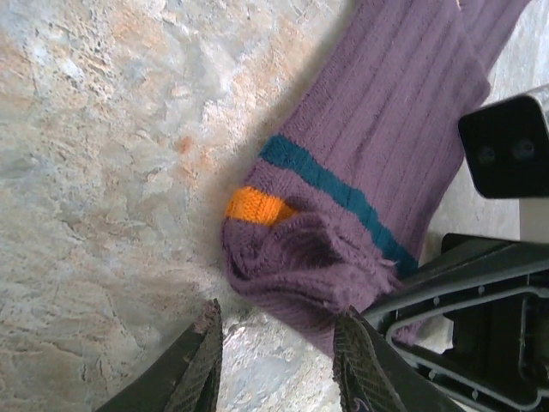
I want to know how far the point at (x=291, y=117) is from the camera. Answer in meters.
Its depth is about 0.109m.

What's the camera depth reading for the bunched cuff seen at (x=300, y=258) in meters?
I'd estimate 0.105m.

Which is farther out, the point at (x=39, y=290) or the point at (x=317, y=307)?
The point at (x=317, y=307) sits farther back.

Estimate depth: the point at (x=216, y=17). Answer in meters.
Approximately 0.094m.

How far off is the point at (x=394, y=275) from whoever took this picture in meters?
I'd say 0.130m.

